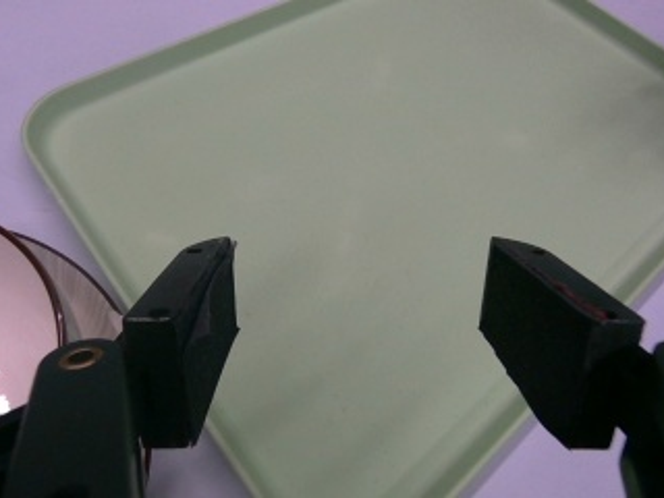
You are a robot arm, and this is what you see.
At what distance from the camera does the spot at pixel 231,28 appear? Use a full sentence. The distance between the camera and the spot at pixel 231,28 comes out to 276 millimetres.
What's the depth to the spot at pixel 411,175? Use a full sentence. The camera sees the spot at pixel 411,175 at a depth of 249 millimetres.
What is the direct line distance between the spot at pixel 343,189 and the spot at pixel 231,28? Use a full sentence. The actual distance between the spot at pixel 343,189 and the spot at pixel 231,28 is close to 131 millimetres.
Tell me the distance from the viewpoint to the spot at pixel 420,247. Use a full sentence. Relative to the camera, the spot at pixel 420,247 sits at a depth of 227 millimetres.
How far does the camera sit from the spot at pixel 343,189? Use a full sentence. Looking through the camera, the spot at pixel 343,189 is about 238 millimetres away.
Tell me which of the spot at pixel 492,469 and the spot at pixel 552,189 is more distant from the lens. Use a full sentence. For the spot at pixel 492,469 versus the spot at pixel 552,189, the deeper object is the spot at pixel 552,189.
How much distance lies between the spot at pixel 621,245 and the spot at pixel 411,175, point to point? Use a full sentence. The 3D distance between the spot at pixel 621,245 and the spot at pixel 411,175 comes to 118 millimetres.
